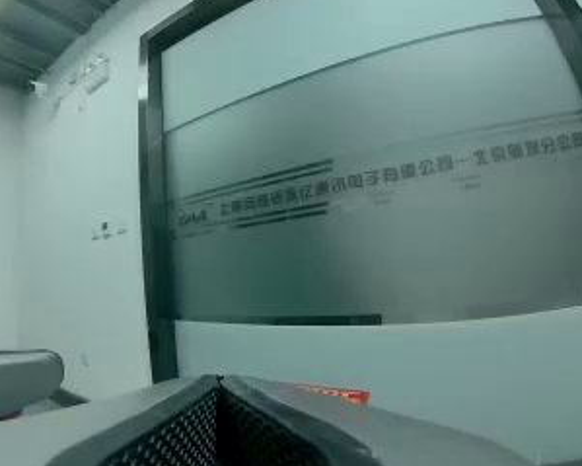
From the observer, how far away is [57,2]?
1534mm

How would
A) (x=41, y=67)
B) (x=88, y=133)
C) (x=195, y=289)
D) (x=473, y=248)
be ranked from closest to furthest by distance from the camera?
(x=473, y=248) → (x=195, y=289) → (x=88, y=133) → (x=41, y=67)

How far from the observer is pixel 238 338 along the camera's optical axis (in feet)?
4.009

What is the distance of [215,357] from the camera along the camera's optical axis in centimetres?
124.5

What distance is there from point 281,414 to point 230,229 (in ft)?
4.028

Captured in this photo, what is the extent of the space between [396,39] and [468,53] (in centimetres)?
28.9

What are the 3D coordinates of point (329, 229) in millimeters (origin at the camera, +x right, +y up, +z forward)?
(150, 15, 1145)

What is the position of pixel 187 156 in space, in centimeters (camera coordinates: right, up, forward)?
(-50.8, 38.9, 138.8)

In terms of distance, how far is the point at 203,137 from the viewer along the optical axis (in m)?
1.369

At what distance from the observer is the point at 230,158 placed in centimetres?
130.6

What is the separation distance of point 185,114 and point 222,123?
0.854ft

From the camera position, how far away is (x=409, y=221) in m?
1.056

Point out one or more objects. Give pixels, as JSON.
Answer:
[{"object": "box", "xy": [331, 394]}]

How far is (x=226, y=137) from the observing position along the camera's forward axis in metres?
1.322

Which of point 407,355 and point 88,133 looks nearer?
point 407,355

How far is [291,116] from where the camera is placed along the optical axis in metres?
1.228

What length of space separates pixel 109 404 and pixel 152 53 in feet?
6.482
